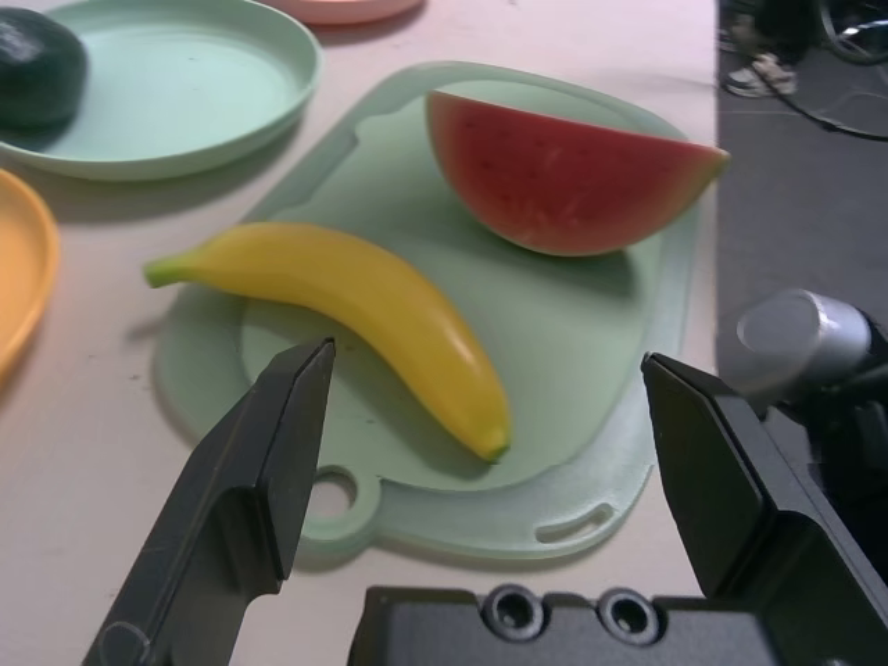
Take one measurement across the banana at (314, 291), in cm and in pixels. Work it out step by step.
True size ≈ 13.3 cm
Edge pixels: (212, 238), (504, 391)
Apparent size = sqrt((504 - 212)^2 + (391 - 238)^2) = 330 px
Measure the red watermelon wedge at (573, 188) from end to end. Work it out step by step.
True size ≈ 11.2 cm
Edge pixels: (439, 161), (682, 211)
Apparent size = sqrt((682 - 439)^2 + (211 - 161)^2) = 248 px
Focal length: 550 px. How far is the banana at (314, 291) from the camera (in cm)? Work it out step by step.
Distance = focal length * true size / apparent size = 550 * 13.3 / 330 = 22.2 cm
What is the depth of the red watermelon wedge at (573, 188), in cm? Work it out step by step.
Distance = focal length * true size / apparent size = 550 * 11.2 / 248 = 24.8 cm
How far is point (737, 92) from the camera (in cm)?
202.9
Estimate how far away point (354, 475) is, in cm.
18.9
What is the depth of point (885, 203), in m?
1.621
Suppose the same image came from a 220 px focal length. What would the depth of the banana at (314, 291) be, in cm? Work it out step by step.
Distance = focal length * true size / apparent size = 220 * 13.3 / 330 = 8.9 cm
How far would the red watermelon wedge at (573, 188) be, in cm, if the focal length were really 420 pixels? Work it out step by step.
Distance = focal length * true size / apparent size = 420 * 11.2 / 248 = 19.0 cm
